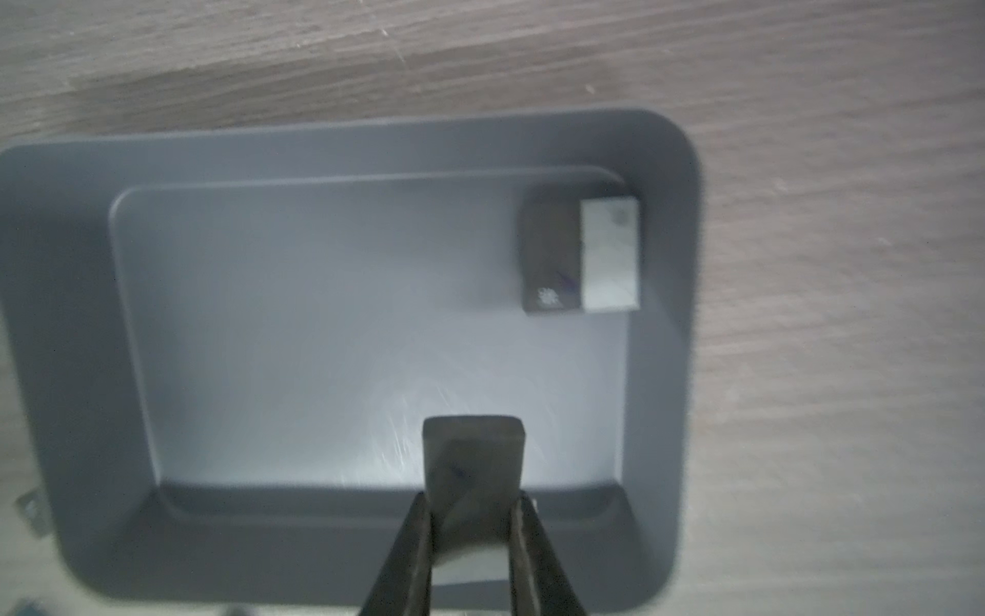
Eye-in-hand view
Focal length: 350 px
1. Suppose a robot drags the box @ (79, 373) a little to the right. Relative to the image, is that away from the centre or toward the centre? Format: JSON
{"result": "toward the centre"}
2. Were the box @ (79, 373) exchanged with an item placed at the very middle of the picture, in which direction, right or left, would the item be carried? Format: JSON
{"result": "left"}
